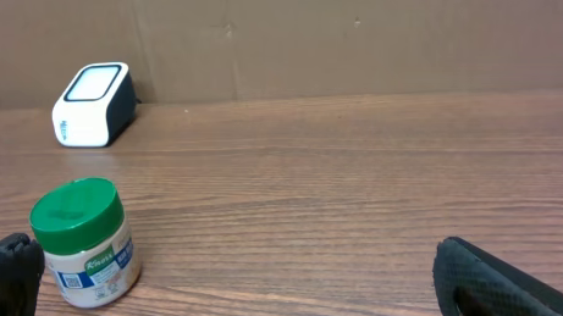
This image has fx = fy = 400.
From the camera's point of view, does the white barcode scanner need to move closer or farther to get to the green-lidded jar?
A) farther B) closer
B)
Pick right or left: which way should the white barcode scanner move to be centred horizontally in this photo?
A) right B) left
A)
With the green-lidded jar as the fixed target, is the white barcode scanner moved down or up in the image?
A) up B) down
B)
Is it left or right that the green-lidded jar needs to move in order to be horizontally centred in the image?
A) left B) right
B)
Can you tell me if the white barcode scanner is too wide for a gripper that opens to 3 in?
A) No B) Yes
B)
